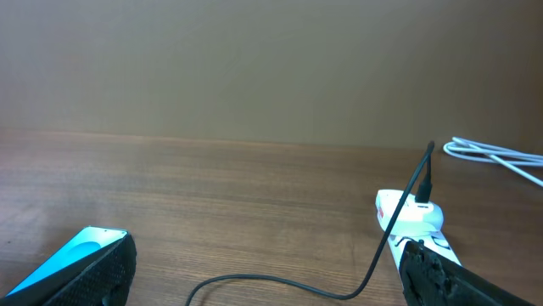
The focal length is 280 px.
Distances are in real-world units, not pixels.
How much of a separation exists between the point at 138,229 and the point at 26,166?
13.40 inches

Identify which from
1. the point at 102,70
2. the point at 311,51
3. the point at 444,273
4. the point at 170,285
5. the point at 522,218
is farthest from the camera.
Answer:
the point at 102,70

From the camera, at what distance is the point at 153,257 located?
0.33m

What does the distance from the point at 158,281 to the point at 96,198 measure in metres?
0.22

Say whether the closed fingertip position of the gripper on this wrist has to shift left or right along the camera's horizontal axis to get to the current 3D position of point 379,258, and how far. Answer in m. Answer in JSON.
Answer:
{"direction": "right", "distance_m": 0.135}

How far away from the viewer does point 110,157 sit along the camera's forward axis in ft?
1.86

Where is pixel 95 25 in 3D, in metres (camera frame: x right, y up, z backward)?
(-0.365, 0.266, -0.574)

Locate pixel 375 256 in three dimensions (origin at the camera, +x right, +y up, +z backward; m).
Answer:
(0.128, -0.124, -0.328)

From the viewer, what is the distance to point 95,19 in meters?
0.57

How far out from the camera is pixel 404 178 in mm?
503

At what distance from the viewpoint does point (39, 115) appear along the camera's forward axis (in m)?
0.68

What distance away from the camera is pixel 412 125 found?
1.939 feet

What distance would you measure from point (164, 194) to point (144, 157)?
0.15m

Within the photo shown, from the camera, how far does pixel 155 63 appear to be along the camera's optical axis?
1.951ft

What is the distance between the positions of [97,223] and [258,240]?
23.0cm

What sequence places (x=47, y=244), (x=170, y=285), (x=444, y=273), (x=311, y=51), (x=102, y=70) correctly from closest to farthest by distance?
(x=444, y=273) → (x=170, y=285) → (x=47, y=244) → (x=311, y=51) → (x=102, y=70)

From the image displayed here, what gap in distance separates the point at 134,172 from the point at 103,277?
48.2 cm

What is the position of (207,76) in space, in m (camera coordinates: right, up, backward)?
(-0.132, 0.165, -0.594)

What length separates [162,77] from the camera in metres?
0.61

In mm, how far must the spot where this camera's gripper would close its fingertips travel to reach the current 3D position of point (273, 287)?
229

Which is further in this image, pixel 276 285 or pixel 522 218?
pixel 522 218

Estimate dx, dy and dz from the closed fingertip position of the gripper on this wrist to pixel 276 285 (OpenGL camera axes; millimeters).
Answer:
(8, -109, -203)

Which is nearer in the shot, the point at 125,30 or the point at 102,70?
the point at 125,30

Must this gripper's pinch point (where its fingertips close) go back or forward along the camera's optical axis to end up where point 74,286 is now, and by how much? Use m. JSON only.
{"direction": "back", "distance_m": 0.029}

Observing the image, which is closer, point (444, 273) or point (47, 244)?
point (444, 273)

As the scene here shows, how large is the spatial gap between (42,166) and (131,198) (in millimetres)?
241

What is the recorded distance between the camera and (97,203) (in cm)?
42.5
